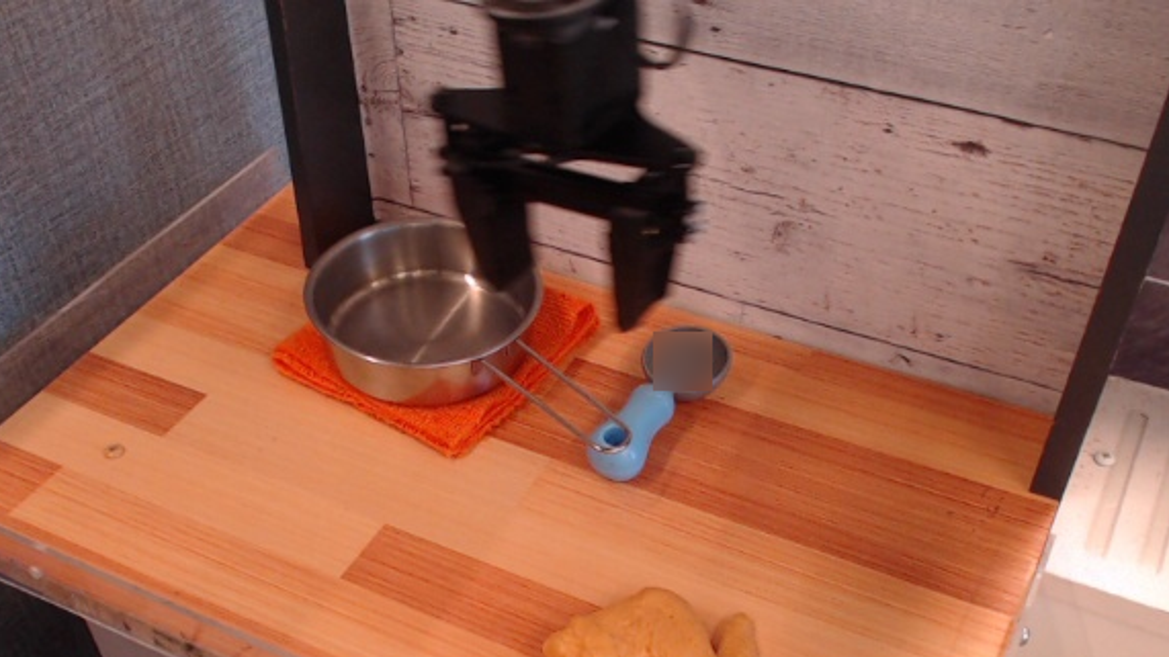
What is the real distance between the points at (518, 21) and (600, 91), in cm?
4.2
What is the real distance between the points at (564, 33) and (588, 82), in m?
0.022
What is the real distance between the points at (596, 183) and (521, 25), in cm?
6.5
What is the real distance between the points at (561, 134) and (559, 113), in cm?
0.7
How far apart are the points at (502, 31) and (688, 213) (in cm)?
8.2
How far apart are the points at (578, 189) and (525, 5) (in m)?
0.065
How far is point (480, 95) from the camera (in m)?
0.435
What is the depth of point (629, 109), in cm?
41.9
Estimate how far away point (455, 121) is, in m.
0.429
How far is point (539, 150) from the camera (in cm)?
40.7
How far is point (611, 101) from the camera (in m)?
0.411
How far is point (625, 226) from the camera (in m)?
0.406
